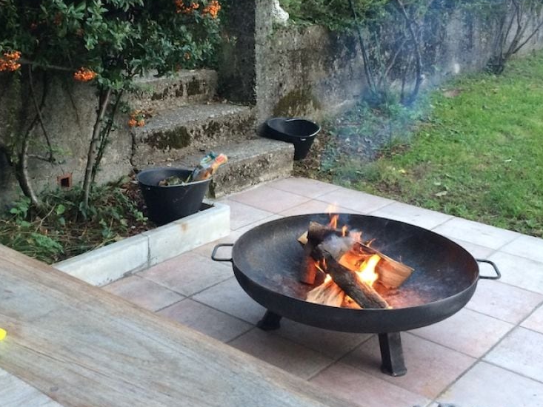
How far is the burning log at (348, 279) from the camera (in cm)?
268.8
